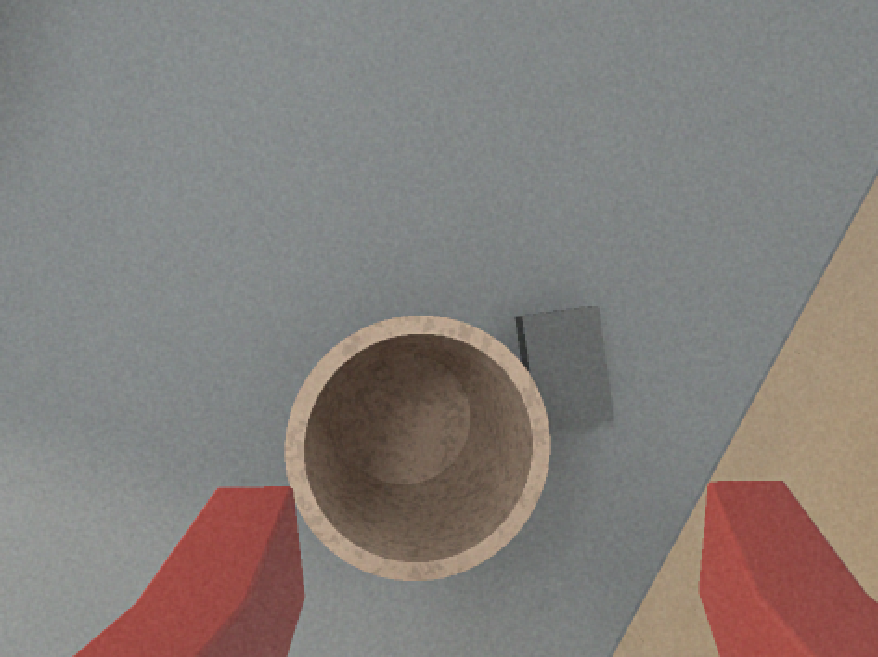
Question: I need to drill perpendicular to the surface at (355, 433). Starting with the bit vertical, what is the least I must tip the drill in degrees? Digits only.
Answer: 0

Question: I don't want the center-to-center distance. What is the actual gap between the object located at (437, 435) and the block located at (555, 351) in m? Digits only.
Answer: 0.011

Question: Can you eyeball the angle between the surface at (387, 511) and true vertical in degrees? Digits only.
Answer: 8

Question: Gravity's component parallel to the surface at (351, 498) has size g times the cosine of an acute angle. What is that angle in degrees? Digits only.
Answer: 7

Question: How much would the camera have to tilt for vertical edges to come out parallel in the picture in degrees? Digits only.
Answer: 85

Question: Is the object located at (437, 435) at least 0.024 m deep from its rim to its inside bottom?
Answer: yes

